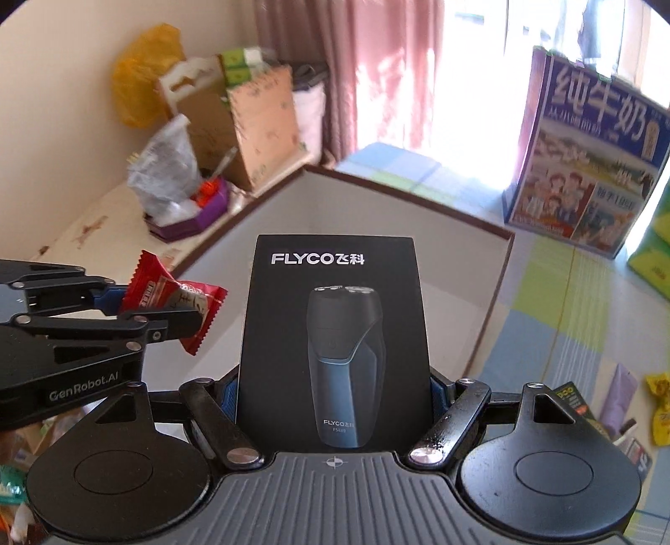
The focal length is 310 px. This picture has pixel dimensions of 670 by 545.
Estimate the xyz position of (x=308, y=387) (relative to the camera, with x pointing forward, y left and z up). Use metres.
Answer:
(0.103, 0.009, -0.033)

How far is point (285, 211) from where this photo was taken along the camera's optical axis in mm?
353

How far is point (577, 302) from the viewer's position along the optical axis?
0.329m

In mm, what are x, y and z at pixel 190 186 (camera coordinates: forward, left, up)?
(948, 488, 352)

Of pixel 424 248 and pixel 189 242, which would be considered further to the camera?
pixel 189 242

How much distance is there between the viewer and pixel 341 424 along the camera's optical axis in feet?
0.316

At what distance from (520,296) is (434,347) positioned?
14.4cm

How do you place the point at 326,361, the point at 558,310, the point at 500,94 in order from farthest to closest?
the point at 500,94 > the point at 558,310 > the point at 326,361

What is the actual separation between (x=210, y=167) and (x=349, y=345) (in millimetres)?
1133

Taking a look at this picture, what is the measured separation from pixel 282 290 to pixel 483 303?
279mm

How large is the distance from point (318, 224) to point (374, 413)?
32.6cm

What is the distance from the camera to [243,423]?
96 millimetres

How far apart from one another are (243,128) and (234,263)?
0.820 metres

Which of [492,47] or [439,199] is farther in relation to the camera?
[492,47]

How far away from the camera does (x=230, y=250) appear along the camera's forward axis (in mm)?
304

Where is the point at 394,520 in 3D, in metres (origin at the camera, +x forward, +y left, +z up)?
(0.041, -0.010, -0.038)

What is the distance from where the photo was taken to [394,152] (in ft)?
1.869

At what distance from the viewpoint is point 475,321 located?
1.064 feet

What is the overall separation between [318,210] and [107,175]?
1411mm

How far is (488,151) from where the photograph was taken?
51.32 inches

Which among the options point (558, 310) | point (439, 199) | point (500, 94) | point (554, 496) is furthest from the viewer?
point (500, 94)

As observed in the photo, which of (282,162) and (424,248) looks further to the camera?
(282,162)

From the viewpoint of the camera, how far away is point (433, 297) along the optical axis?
0.350 m
